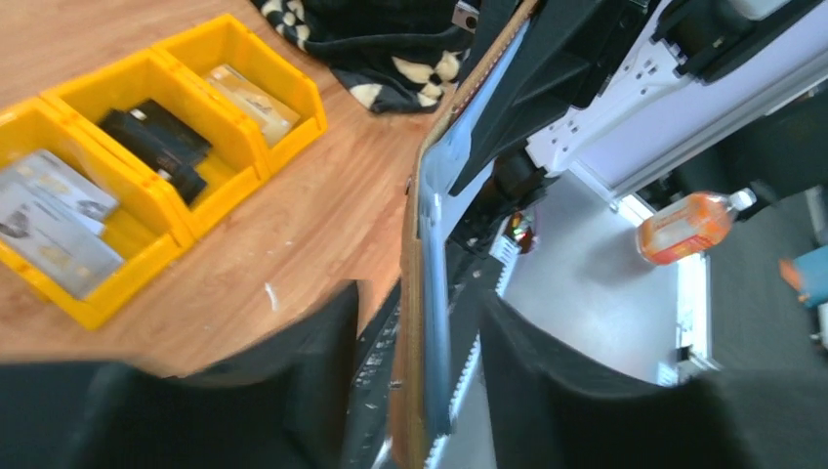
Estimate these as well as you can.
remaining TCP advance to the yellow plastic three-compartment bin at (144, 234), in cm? 19.7 cm
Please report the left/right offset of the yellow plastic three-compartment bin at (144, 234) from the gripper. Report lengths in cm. Left by 29.1 cm
